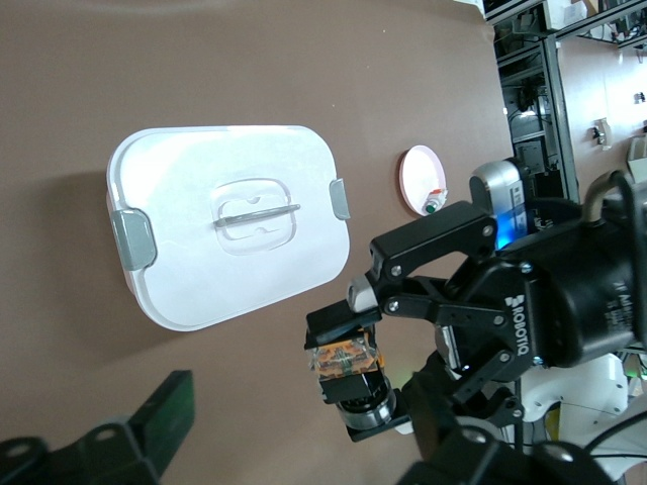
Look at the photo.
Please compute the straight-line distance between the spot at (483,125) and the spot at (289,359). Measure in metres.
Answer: 1.003 m
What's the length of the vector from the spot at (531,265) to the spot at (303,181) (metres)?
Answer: 0.415 m
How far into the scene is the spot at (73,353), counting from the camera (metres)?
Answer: 0.503 m
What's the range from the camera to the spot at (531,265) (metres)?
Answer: 0.197 m
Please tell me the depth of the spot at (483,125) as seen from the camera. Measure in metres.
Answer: 1.273 m
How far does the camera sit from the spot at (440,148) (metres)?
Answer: 1.093 m
